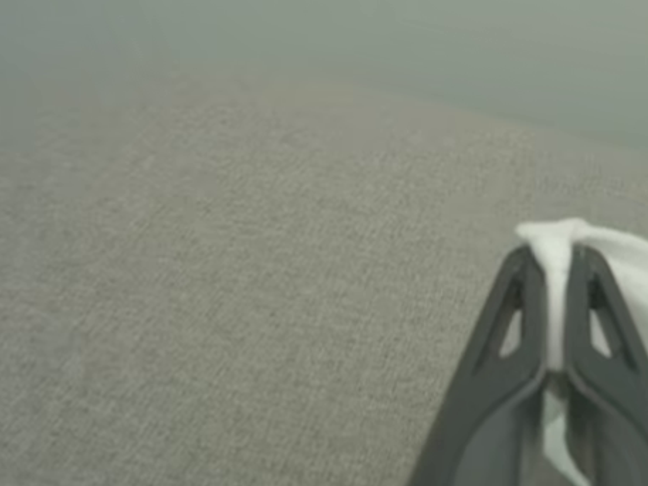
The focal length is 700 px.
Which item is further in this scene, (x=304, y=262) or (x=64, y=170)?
(x=64, y=170)

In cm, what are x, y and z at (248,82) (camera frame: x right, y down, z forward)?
(-4.3, -9.8, 45.1)

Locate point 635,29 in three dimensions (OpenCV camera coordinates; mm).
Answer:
(306, -218, 640)

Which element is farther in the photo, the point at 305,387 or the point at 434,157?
the point at 434,157

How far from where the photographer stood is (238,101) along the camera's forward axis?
42.3 centimetres

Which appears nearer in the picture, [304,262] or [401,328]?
[401,328]

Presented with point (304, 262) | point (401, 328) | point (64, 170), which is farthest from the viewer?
point (64, 170)

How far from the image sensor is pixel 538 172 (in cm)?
36.8

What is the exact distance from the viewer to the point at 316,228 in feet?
1.05

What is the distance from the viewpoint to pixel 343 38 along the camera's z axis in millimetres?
763

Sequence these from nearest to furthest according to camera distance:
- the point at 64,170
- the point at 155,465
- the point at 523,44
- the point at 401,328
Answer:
the point at 155,465 < the point at 401,328 < the point at 64,170 < the point at 523,44

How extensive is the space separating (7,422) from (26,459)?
0.054 feet

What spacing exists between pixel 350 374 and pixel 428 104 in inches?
9.34

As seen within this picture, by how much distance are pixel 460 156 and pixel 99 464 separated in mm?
230

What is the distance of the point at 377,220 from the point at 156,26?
1.936ft

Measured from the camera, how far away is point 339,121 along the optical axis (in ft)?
1.34

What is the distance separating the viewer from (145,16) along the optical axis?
828 millimetres

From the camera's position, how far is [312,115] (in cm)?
41.2

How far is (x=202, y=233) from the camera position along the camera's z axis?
0.32m

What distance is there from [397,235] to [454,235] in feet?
0.09

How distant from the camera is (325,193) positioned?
342mm

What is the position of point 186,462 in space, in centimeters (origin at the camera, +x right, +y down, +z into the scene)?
(-4.0, 6.6, 23.0)

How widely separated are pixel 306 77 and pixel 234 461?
291 millimetres
